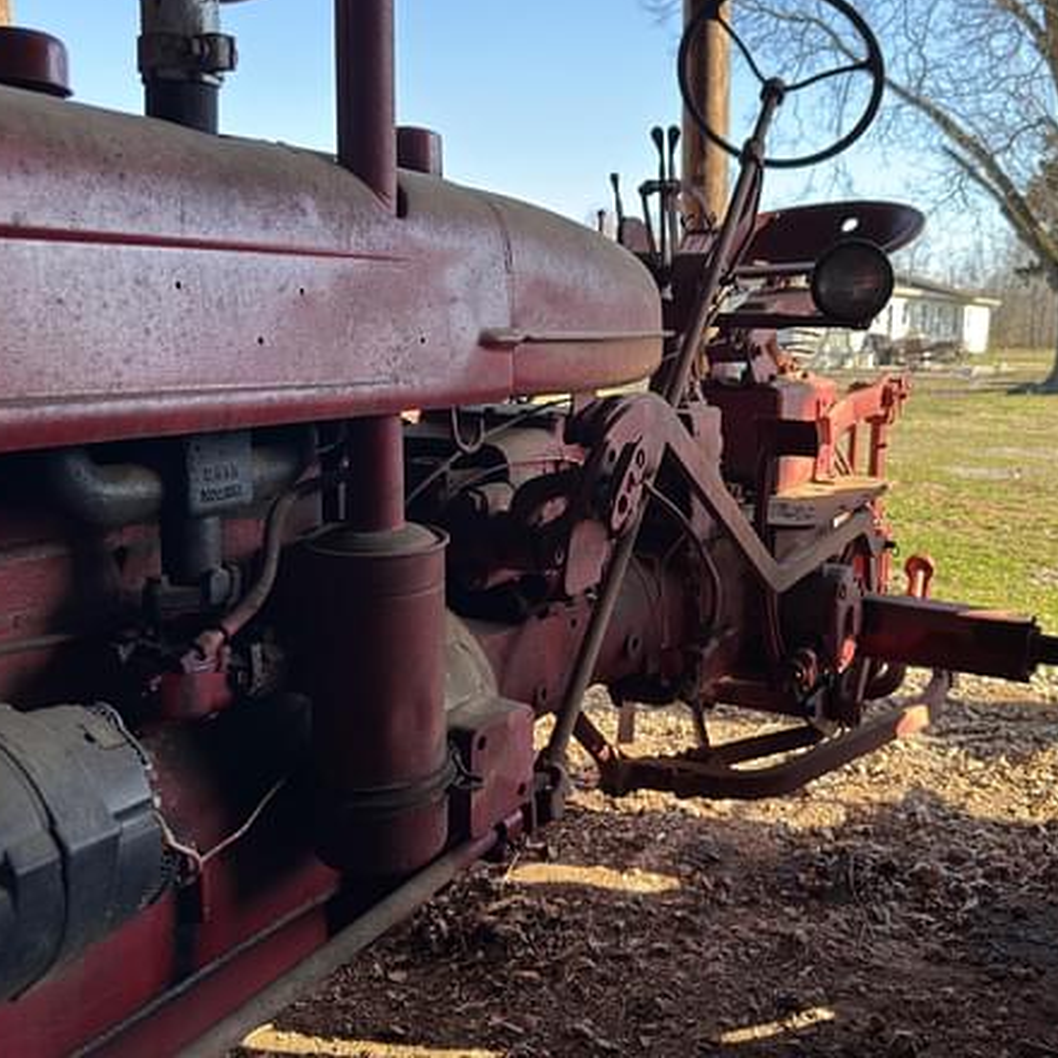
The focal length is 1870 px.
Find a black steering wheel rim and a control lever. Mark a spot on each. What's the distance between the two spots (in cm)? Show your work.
Black steering wheel rim: pixel (859, 66), depth ≈ 373.2 cm
Control lever: pixel (662, 191), depth ≈ 399.6 cm
Gap in the image plane ≈ 44.1 cm
Depth gap = 399.6 - 373.2 = 26.4 cm
Straight-line distance = √(gap in the image plane² + depth gap²) = √(44.1² + 26.4²) = 51.4 cm
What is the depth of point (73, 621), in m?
3.003
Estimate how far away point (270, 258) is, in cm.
294.8
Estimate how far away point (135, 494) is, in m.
2.991
